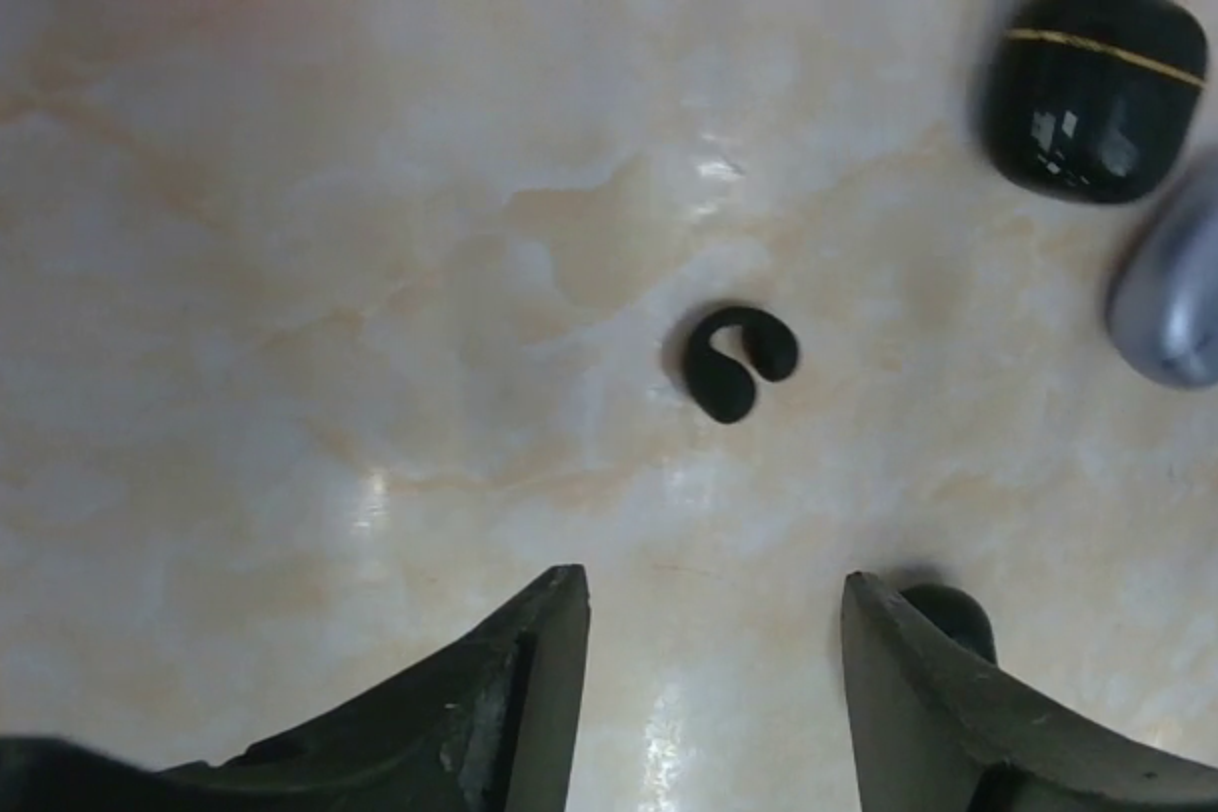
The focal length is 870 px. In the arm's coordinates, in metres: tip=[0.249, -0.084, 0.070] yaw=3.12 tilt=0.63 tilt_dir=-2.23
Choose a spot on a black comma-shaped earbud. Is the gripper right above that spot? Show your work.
Black comma-shaped earbud: at (721, 381)
Going straight down, the gripper lands at: (609, 481)
Gap right in the picture: about 0.022 m
Gap up in the picture: about 0.024 m
Picture right, in the arm's axes = (cos(yaw), sin(yaw)) = (cos(3.12), sin(3.12)) = (-1.000, 0.022)
Picture up, in the arm's axes = (-sin(yaw), cos(yaw)) = (-0.022, -1.000)
Move = gap right * picture right + gap up * picture up = 0.022 * (-1.000, 0.022) + 0.024 * (-0.022, -1.000) = (-0.023, -0.024) m
Goal = tip + move = (0.249, -0.084) + (-0.023, -0.024) = (0.226, -0.108) m
Distance to move = sqrt((-0.023)^2 + (-0.024)^2) = 0.033 m
Lined up (within 0.02 m)? 0.033 >= 0.02, so no
